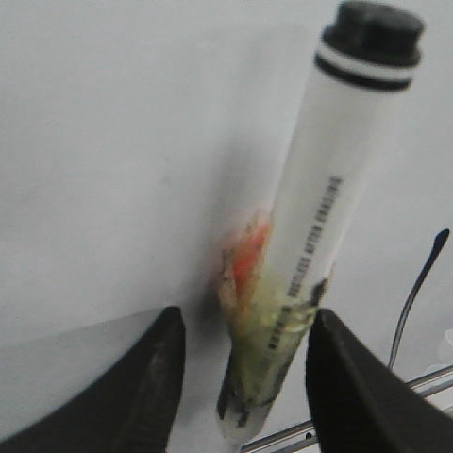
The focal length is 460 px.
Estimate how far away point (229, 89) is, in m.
0.089
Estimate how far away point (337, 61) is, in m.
0.067
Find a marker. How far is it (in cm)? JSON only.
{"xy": [277, 271], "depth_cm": 9.2}
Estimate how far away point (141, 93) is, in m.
0.082
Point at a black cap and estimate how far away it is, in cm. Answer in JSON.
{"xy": [370, 32], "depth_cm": 6.4}
